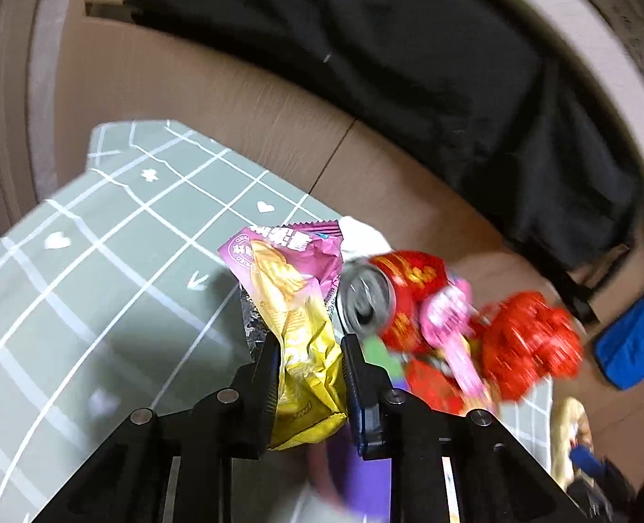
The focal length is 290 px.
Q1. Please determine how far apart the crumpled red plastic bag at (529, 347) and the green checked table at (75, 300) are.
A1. About 32.3 cm

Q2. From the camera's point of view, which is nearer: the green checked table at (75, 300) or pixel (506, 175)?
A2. The green checked table at (75, 300)

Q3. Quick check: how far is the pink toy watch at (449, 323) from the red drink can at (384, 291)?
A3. About 5.9 cm

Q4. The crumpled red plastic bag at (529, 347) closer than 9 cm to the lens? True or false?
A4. False

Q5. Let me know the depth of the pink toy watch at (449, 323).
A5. About 18.8 cm

